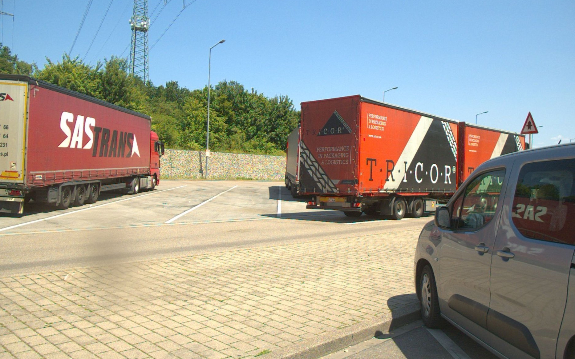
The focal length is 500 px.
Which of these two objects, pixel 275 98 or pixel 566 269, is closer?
pixel 566 269

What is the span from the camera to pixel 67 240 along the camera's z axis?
1105 cm

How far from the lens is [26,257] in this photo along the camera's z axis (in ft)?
28.2

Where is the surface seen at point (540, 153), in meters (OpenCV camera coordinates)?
(1.78, -0.17, 3.48)

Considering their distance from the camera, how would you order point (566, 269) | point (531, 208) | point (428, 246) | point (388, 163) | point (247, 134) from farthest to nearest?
point (247, 134)
point (388, 163)
point (428, 246)
point (531, 208)
point (566, 269)

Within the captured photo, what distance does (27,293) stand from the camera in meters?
5.64

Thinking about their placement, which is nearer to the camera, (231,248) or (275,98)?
(231,248)

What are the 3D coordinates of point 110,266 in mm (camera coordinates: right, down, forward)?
(-2513, 1184, 7067)

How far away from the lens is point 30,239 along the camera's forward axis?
1112 centimetres

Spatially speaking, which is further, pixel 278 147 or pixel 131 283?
pixel 278 147

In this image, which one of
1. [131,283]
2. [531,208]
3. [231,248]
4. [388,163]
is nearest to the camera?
[531,208]

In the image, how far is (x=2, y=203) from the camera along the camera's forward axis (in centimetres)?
1484

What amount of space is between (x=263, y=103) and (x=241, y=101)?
298 centimetres

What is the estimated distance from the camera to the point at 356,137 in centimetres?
1621

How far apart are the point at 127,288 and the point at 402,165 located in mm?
14039

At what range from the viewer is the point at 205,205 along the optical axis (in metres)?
21.9

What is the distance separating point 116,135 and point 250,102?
118 ft

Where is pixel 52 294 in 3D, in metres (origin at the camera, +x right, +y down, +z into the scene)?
(-2.64, 1.23, 5.62)

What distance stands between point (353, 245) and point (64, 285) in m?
5.66

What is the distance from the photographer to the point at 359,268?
7821 millimetres

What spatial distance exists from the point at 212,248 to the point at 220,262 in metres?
2.33

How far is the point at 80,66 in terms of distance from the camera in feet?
150

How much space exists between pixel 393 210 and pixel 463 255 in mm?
13992
